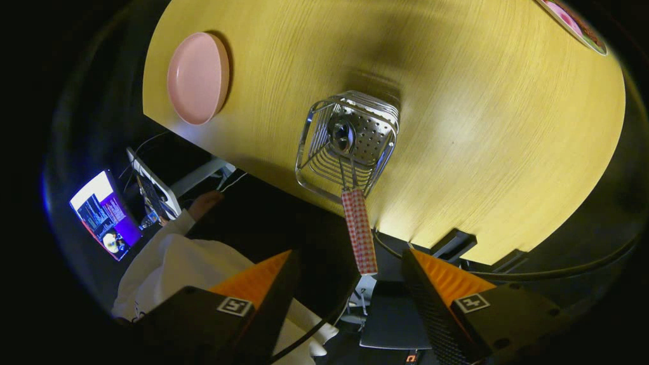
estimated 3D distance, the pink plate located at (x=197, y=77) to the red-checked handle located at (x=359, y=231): 41 cm
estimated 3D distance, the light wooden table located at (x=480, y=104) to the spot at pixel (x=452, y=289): 22 cm
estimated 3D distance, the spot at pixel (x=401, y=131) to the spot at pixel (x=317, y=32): 18 cm
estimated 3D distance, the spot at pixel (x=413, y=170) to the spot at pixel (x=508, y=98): 17 cm
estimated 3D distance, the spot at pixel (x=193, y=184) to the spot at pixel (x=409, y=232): 126 cm
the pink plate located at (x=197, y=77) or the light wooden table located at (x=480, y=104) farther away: the pink plate
